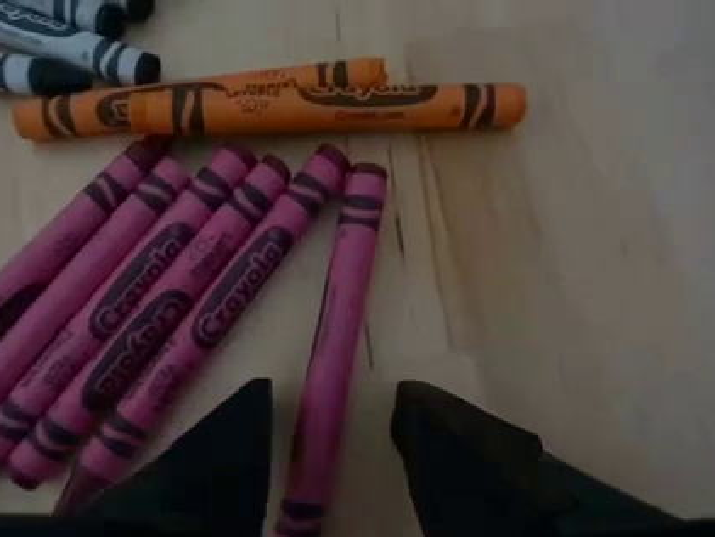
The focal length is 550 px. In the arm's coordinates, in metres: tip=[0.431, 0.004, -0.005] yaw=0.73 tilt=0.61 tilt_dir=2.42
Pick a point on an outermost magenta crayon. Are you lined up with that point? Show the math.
Outermost magenta crayon: pixel (325, 367)
Spot straight below the gripper: (348, 407)
Error right in the picture ~ -0.005 m
Error up in the picture ~ 0.007 m
Picture right, in the arm's axes = (cos(yaw), sin(yaw)) = (cos(0.73), sin(0.73)) = (0.745, 0.667)
Picture up, in the arm's axes = (-sin(yaw), cos(yaw)) = (-0.667, 0.745)
Move = error right * picture right + error up * picture up = -0.005 * (0.745, 0.667) + 0.007 * (-0.667, 0.745) = (-0.008, 0.002) m
Goal = tip + move = (0.431, 0.004) + (-0.008, 0.002) = (0.423, 0.006) m
Distance to move = sqrt((-0.008)**2 + 0.002**2) = 0.008 m
Lined up (within 0.02 m)? 0.008 < 0.02, so yes
